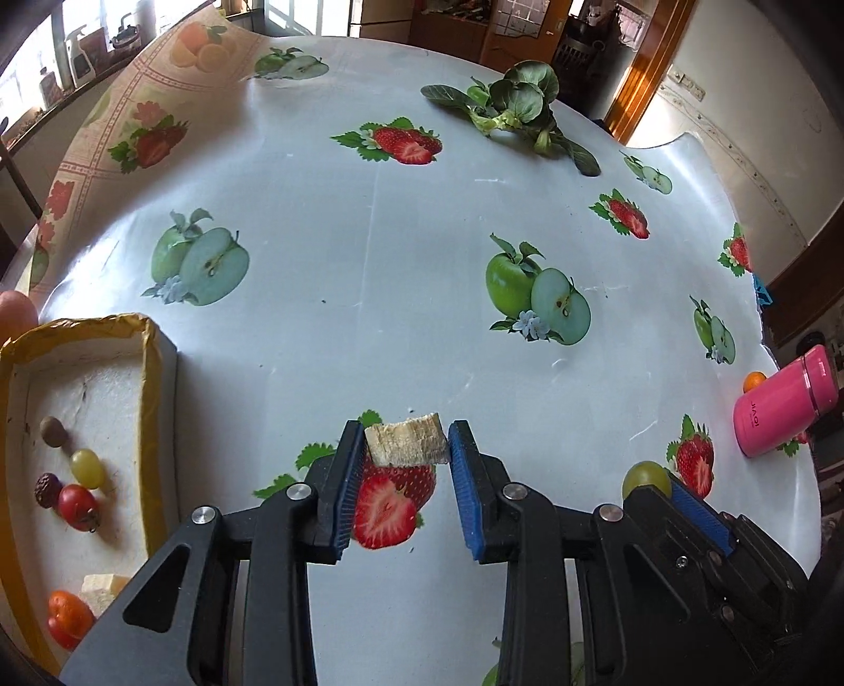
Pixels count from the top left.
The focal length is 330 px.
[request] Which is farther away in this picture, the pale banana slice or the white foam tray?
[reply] The white foam tray.
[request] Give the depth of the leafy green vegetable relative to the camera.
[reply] 255 mm.
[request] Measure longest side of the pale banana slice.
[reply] 26 mm.
